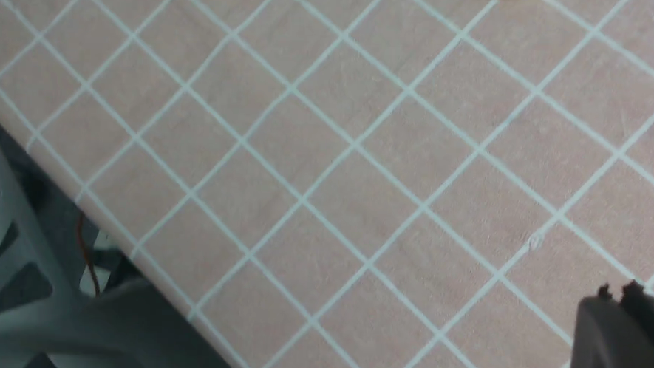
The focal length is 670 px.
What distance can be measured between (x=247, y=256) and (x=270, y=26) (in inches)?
4.95

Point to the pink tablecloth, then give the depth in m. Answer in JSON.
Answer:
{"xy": [340, 165], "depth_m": 0.341}

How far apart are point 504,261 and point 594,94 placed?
0.090 meters

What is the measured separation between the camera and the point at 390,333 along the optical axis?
0.318m

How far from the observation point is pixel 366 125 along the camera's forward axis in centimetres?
34.1

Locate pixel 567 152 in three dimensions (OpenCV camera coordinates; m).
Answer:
(0.113, -0.015, 0.310)

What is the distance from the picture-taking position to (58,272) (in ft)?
1.899

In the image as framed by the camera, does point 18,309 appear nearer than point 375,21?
No

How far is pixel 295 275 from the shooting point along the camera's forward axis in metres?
0.336

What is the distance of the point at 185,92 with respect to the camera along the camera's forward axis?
0.375 m

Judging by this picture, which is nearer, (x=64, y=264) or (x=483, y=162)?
(x=483, y=162)

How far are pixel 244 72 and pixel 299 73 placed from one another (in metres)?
0.032

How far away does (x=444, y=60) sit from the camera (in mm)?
336

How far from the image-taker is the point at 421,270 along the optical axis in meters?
0.319

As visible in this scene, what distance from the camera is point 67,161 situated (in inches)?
15.19

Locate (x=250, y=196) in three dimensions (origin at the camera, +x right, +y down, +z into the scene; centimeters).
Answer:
(-4.0, 0.7, 35.1)

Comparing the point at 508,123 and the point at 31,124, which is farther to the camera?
the point at 31,124

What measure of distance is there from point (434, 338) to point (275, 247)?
3.61 inches
